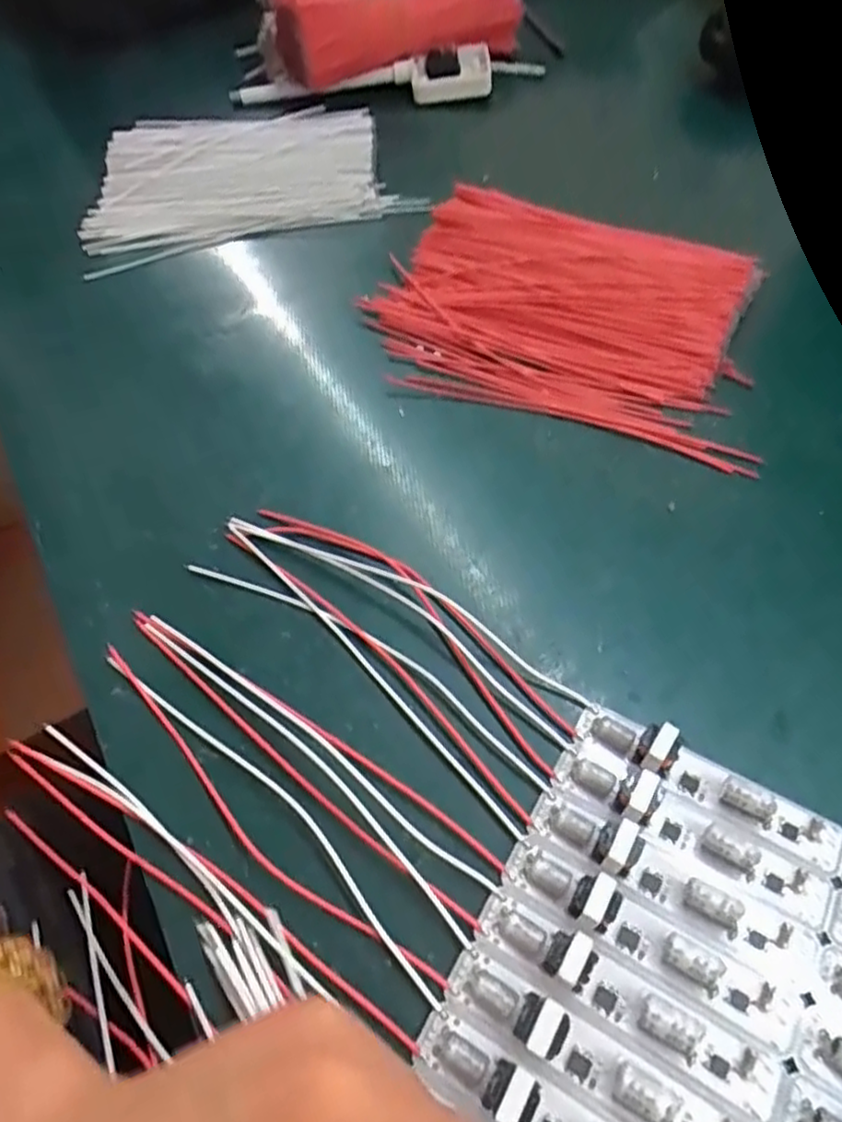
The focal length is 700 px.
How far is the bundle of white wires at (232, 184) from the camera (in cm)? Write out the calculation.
Edge pixels: (85, 274), (431, 204)
Real size ≈ 18.5 cm
Apparent size = √((431 − 85)² + (274 − 204)²) = 353 px
Depth = focal length × real size ÷ apparent size = 700 × 18.5 ÷ 353 = 36.7 cm
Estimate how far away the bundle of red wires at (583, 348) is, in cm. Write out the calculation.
Edge pixels: (379, 286), (749, 383)
Real size ≈ 15.8 cm
Apparent size = √((749 − 379)² + (383 − 286)²) = 383 px
Depth = focal length × real size ÷ apparent size = 700 × 15.8 ÷ 383 = 28.9 cm
